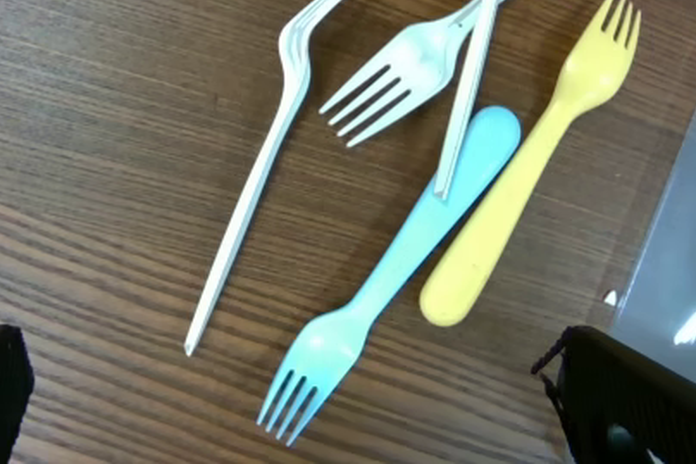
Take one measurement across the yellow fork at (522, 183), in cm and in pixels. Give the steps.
True size ≈ 15.8 cm
Opposite edges: (434, 325), (633, 8)
Size in pixels = sqrt((633 - 434)^2 + (325 - 8)^2) = 374 px
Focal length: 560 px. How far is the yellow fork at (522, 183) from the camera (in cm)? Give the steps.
Depth = focal length * true size / size in pixels = 560 * 15.8 / 374 = 23.7 cm
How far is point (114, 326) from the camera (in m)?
0.218
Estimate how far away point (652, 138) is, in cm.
24.0
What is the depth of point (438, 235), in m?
0.223
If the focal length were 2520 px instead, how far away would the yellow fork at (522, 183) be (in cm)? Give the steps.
Depth = focal length * true size / size in pixels = 2520 * 15.8 / 374 = 106.5 cm
